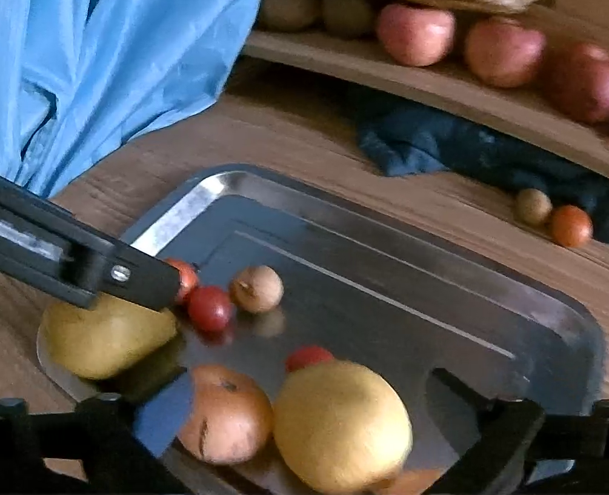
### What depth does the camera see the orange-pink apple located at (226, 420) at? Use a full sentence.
Looking through the camera, the orange-pink apple located at (226, 420) is about 6.9 inches away.

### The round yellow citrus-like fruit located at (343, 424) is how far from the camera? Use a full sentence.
Looking through the camera, the round yellow citrus-like fruit located at (343, 424) is about 6.6 inches away.

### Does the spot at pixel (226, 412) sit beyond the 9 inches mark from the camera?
nope

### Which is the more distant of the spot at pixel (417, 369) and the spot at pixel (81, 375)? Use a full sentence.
Between the spot at pixel (417, 369) and the spot at pixel (81, 375), the greater distance from the camera belongs to the spot at pixel (417, 369).

